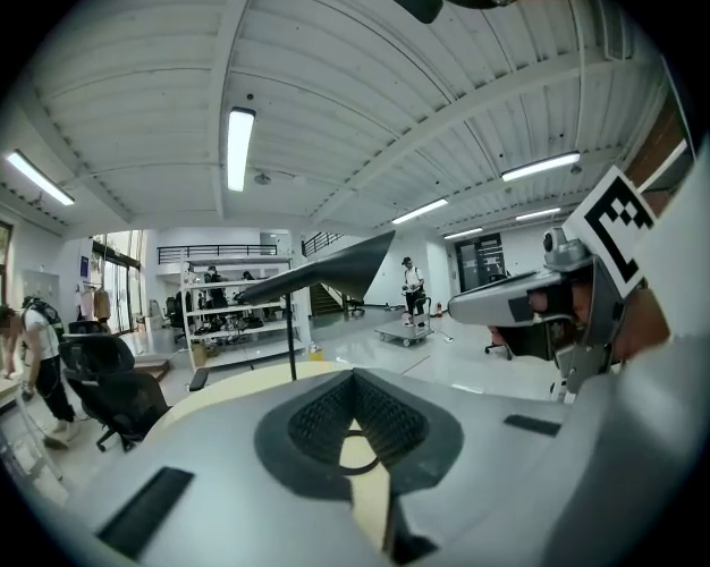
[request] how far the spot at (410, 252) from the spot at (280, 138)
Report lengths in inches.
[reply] 172.4in
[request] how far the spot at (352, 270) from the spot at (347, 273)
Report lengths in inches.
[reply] 0.4in
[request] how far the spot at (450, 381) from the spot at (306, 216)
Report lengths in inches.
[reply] 159.0in
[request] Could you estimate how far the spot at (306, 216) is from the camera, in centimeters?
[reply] 369.0cm
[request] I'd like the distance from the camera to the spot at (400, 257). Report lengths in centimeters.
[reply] 521.0cm
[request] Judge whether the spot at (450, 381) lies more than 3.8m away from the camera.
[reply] No
